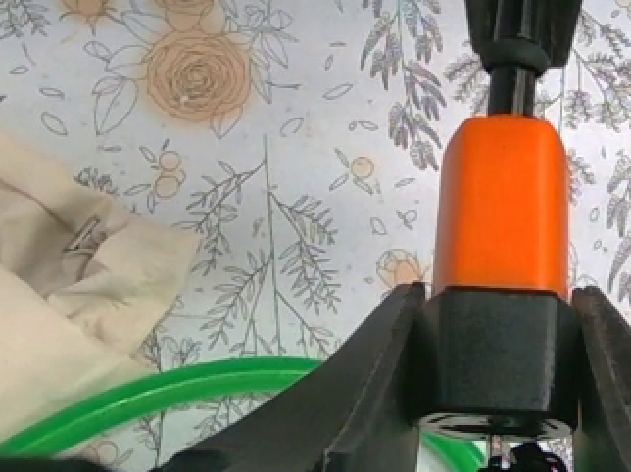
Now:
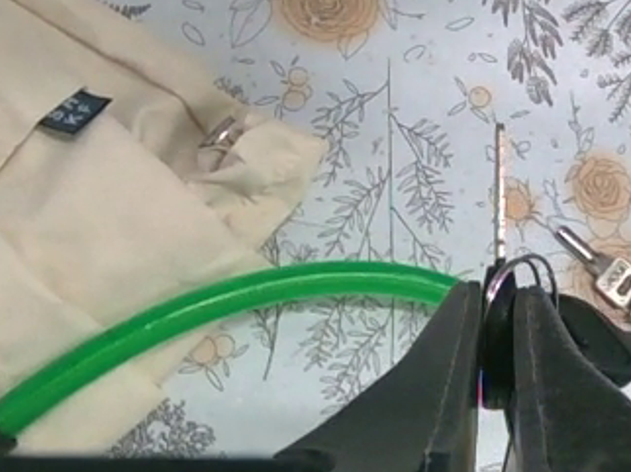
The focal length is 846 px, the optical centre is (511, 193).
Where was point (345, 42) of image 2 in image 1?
[218, 120]
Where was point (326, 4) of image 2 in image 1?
[195, 81]
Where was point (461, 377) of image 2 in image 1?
on the gripper
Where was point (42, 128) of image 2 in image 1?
out of view
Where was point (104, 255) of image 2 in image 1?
out of view
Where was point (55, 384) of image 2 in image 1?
out of view
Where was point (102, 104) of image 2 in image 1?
out of view
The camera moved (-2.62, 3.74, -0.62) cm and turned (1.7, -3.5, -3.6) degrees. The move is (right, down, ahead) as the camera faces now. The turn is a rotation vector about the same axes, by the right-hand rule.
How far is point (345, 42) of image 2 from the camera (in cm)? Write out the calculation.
Match in image 1: (218, 120)
Lens distortion: small
With the camera's turn undone = (218, 120) rotated by (-1.7, 3.5, 3.6) degrees = (280, 130)
Parallax in y = 130 - 42 = 88 px
Pixels from centre = 130 - 193 = -63 px
Depth = (focal length * move down - pixels from centre * move ahead) / parallax = (846 * 3.74 - (-63) * (-0.62)) / 88 = (3164.04 - 39.06) / 88 = 3124.98 / 88 = 35.5 cm
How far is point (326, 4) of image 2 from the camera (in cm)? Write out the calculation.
Match in image 1: (195, 81)
Lens distortion: small
With the camera's turn undone = (195, 81) rotated by (-1.7, 3.5, 3.6) degrees = (260, 91)
Parallax in y = 91 - 4 = 87 px
Pixels from centre = 91 - 193 = -102 px
Depth = (focal length * move down - pixels from centre * move ahead) / parallax = (846 * 3.74 - (-102) * (-0.62)) / 87 = (3164.04 - 63.24) / 87 = 3100.8 / 87 = 35.6 cm
